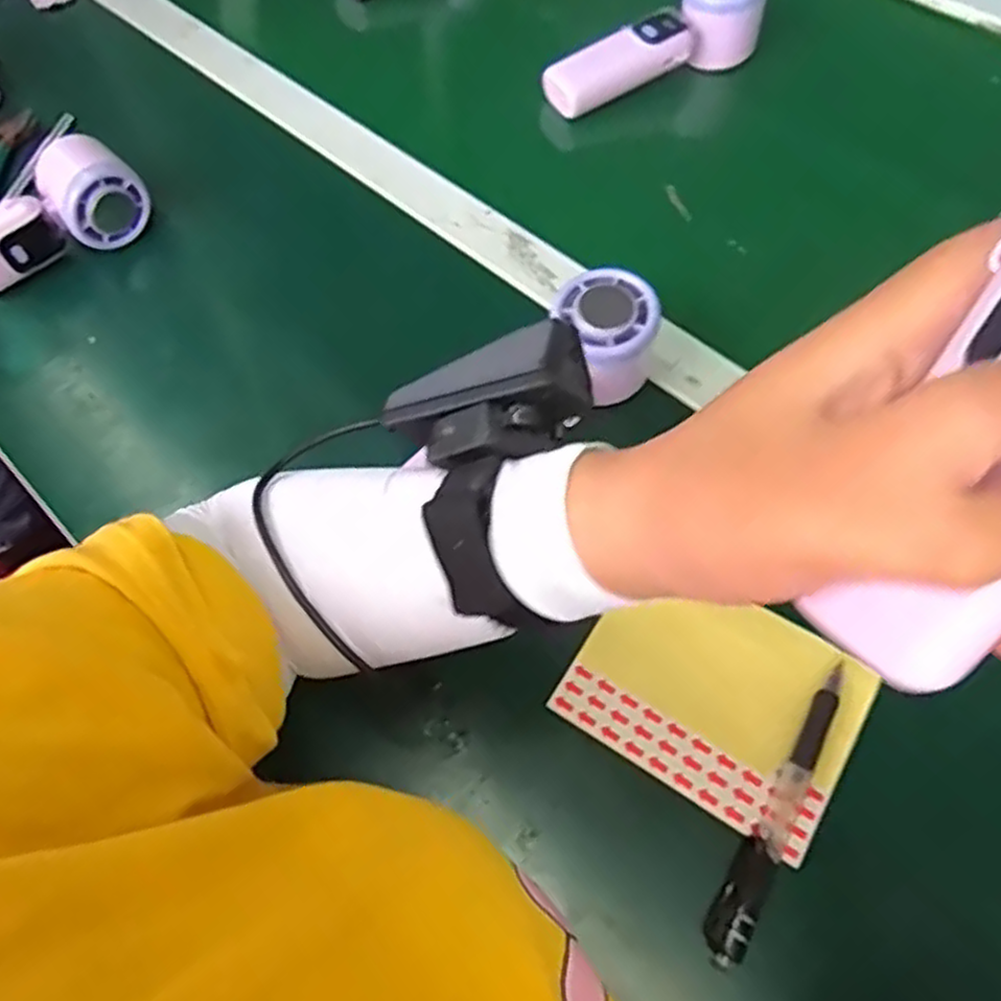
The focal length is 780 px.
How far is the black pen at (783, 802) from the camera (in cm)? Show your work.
Edge pixels: (836, 666), (720, 967)
Actual size across the view ≈ 13.9 cm
Apparent size = √((836 − 720)² + (967 − 666)²) = 323 px
Depth = focal length × actual size / apparent size = 780 × 13.9 / 323 = 33.6 cm
